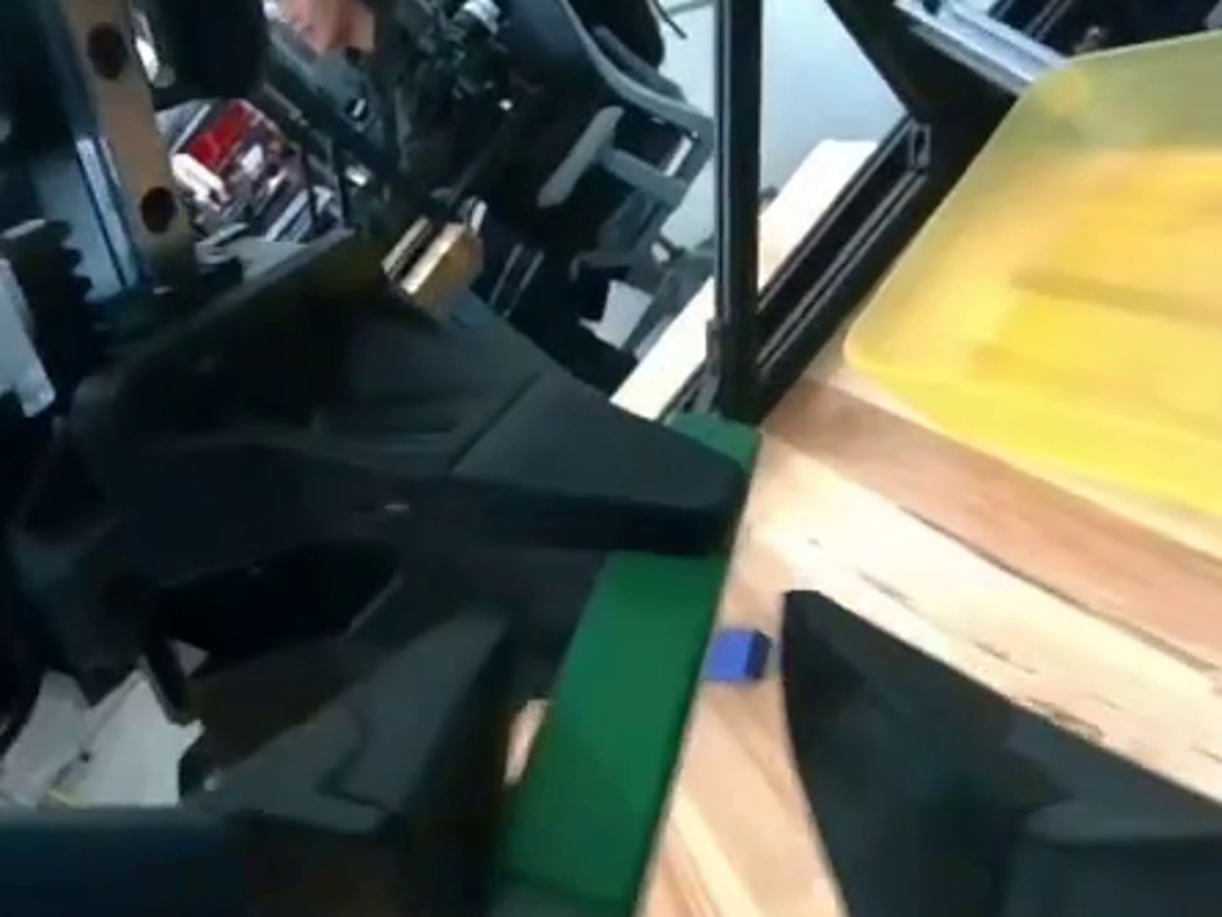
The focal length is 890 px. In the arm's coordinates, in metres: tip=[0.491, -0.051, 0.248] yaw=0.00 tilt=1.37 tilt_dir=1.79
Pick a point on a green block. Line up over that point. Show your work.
Green block: pixel (591, 789)
Spot straight below the gripper: (658, 634)
Offset right in the picture ≈ -0.001 m
Offset up in the picture ≈ -0.027 m
Picture right, in the arm's axes = (cos(yaw), sin(yaw)) = (cos(0.00), sin(0.00)) = (1.000, 0.000)
Picture up, in the arm's axes = (-sin(yaw), cos(yaw)) = (0.000, 1.000)
Move = offset right · picture right + offset up · picture up = -0.001 · (1.000, 0.000) + (-0.027) · (0.000, 1.000) = (-0.001, -0.027) m
Target = tip + move = (0.491, -0.051) + (-0.001, -0.027) = (0.490, -0.078) m
Length of the move = √((-0.001)² + (-0.027)²) = 0.027 m
Already lined up (within 0.02 m)? 0.027 ≥ 0.02, so no
